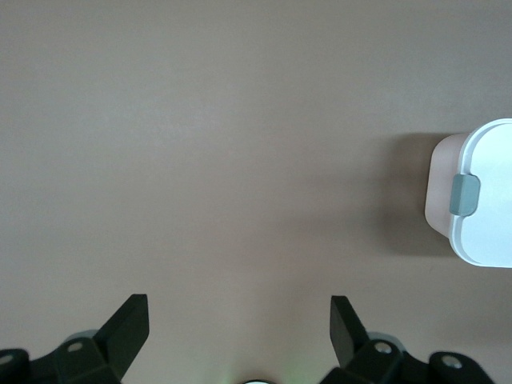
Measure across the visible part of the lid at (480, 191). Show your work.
True size ≈ 22.0 cm
Endpoints: (480, 128), (480, 265)
Size in the image = 265 - 128 = 137 px
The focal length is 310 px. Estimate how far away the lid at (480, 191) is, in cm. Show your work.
Depth = focal length * true size / size in the image = 310 * 22.0 / 137 = 49.8 cm
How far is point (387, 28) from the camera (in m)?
0.585
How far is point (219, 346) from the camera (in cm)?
70.3
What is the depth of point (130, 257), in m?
0.667
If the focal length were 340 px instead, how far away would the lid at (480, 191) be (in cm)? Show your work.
Depth = focal length * true size / size in the image = 340 * 22.0 / 137 = 54.6 cm
